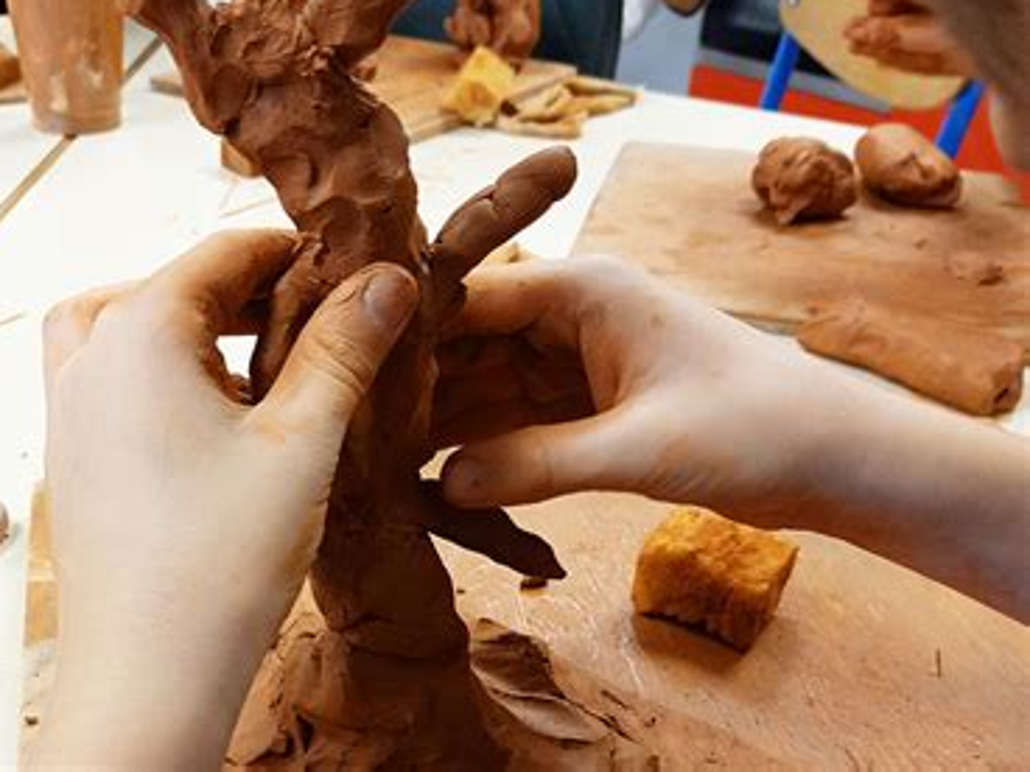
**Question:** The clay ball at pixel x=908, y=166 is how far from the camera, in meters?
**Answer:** 0.976 m

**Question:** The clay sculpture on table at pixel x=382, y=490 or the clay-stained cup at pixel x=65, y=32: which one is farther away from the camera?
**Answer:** the clay-stained cup

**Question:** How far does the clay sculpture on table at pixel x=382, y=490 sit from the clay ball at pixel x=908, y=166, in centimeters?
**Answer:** 49.3 cm

